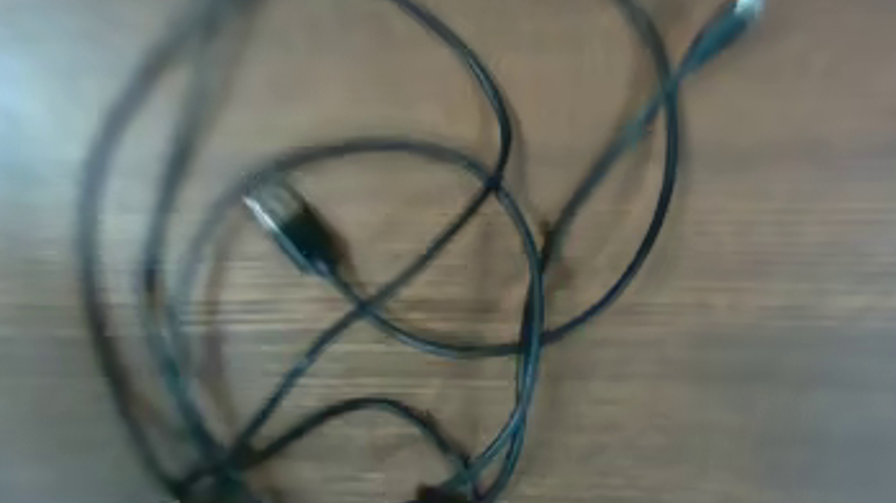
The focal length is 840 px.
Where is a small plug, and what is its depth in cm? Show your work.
Position in the image: (278, 206)
Edge pixels: (260, 185), (335, 274)
Apparent size = √((335 − 260)² + (274 − 185)²) = 116 px
True size ≈ 3.8 cm
Distance from the camera = focal length × true size ÷ apparent size = 840 × 3.8 ÷ 116 = 27.5 cm
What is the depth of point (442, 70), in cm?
26.7
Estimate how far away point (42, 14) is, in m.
0.285
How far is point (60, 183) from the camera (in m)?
0.284
